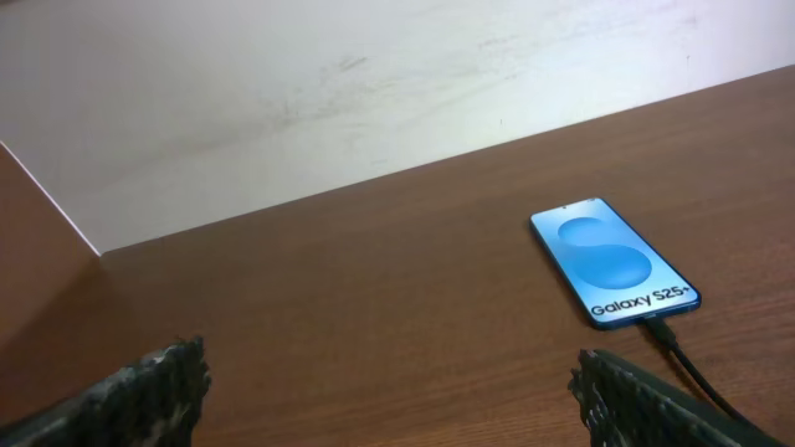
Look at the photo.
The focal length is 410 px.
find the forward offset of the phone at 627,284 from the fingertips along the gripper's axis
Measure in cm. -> 18.4
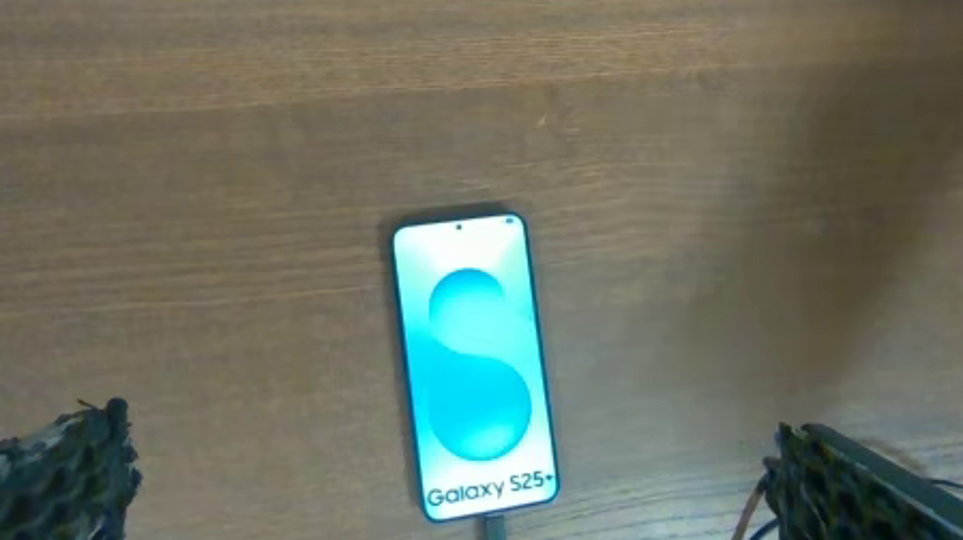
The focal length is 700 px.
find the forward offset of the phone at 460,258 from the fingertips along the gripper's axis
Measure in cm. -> 25.7
